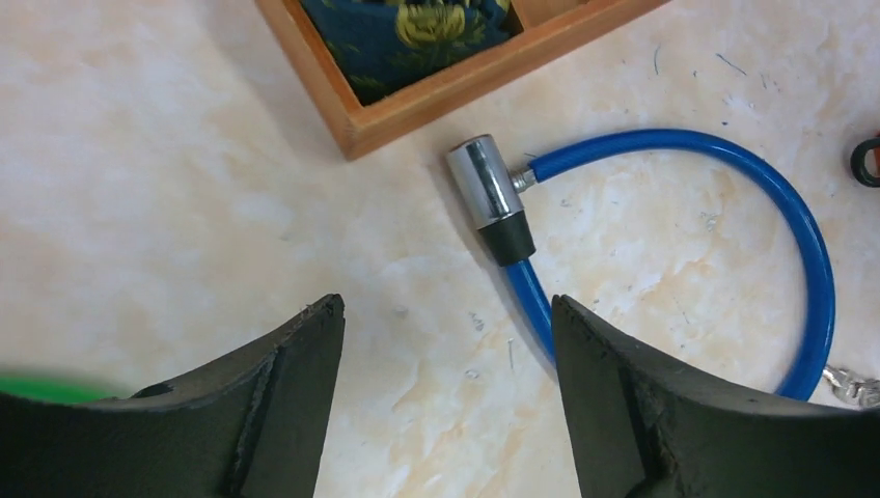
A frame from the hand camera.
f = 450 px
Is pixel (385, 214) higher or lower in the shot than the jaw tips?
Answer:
higher
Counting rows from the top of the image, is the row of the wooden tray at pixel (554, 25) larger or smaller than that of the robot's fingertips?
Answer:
smaller
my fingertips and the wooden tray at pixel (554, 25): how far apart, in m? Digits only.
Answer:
0.129
